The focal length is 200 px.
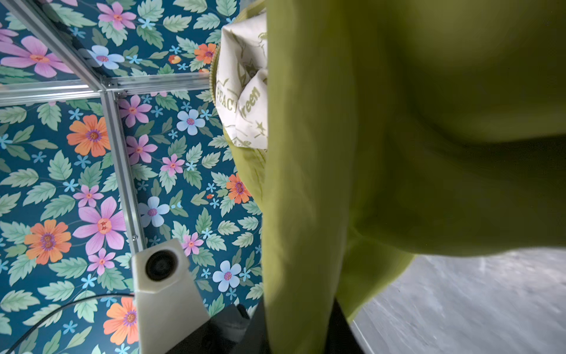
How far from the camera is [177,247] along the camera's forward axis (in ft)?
0.555

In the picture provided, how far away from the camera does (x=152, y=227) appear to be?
23.49 inches

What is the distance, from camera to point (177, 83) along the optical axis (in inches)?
25.89

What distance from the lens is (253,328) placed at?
62 mm

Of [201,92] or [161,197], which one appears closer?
[161,197]

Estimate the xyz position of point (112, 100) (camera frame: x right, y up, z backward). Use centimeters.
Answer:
(-53.9, 19.5, -58.5)

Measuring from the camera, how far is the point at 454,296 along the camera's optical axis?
0.150m

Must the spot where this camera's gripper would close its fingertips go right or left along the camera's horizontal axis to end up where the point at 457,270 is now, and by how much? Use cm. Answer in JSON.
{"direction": "right", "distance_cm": 11.9}

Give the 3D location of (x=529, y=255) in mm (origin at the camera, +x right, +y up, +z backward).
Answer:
(126, -43, -106)

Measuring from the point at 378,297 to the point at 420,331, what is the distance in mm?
51

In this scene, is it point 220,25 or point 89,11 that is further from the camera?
point 220,25

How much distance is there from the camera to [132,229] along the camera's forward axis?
549 millimetres

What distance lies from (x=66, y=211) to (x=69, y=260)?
0.398 feet

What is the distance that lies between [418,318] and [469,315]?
5.5 cm

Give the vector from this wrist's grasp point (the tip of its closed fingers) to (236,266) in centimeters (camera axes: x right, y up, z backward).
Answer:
(-19.0, -24.9, -56.3)

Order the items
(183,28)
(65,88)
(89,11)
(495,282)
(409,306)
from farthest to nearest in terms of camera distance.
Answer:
1. (65,88)
2. (183,28)
3. (89,11)
4. (409,306)
5. (495,282)

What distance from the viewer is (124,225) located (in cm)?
57.1

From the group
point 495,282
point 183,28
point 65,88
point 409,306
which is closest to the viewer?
point 495,282

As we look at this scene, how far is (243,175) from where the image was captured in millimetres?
302

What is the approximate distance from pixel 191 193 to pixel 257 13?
0.582m

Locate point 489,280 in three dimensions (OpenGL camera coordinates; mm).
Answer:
(125, -66, -127)

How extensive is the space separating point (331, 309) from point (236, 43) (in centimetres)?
22.4

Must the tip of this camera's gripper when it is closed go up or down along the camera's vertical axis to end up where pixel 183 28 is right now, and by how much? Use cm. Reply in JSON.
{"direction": "up", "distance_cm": 38.3}

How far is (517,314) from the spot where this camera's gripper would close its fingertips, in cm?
13.8

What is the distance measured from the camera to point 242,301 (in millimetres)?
647

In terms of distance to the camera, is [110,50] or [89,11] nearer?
[89,11]

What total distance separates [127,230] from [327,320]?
67.7cm
